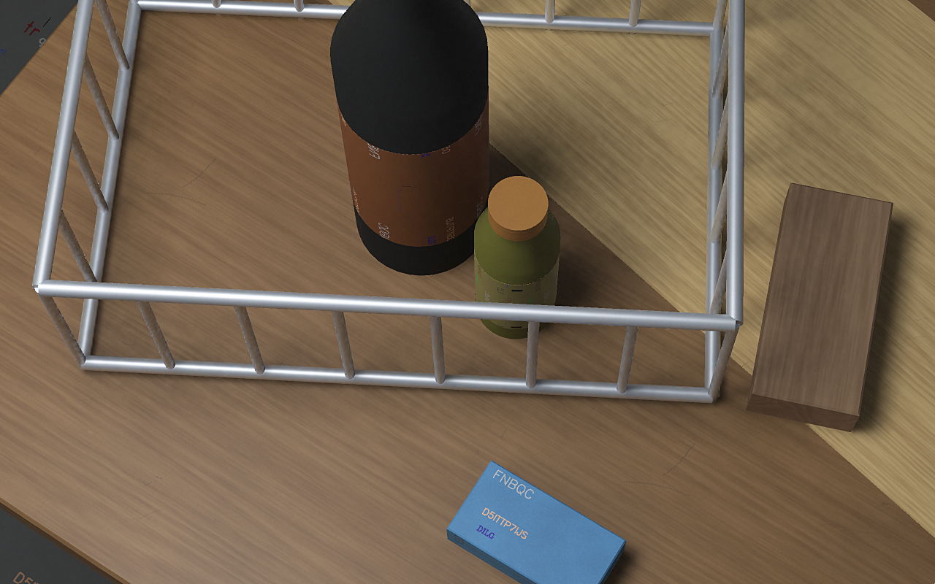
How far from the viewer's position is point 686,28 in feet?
3.688

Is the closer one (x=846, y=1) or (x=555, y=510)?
(x=555, y=510)

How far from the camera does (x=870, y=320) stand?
1.030m

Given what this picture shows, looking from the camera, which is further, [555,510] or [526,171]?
[526,171]

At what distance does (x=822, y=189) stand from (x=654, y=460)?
17.9cm

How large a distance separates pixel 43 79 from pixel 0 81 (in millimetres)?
1071

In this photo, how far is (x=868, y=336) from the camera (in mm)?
1026

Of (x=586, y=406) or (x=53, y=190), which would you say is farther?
(x=586, y=406)

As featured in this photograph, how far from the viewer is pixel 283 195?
109.7 centimetres

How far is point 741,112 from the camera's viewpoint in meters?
0.984

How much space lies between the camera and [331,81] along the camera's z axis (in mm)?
1125

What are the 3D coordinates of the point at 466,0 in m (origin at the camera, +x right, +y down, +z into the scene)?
(-0.001, -0.169, 1.109)

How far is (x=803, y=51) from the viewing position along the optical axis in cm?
112.8

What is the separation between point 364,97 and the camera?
90.2cm

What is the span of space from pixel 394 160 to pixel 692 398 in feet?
0.719

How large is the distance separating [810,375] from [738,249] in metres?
0.104

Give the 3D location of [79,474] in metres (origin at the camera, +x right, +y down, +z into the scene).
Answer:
(-0.209, 0.099, 1.033)
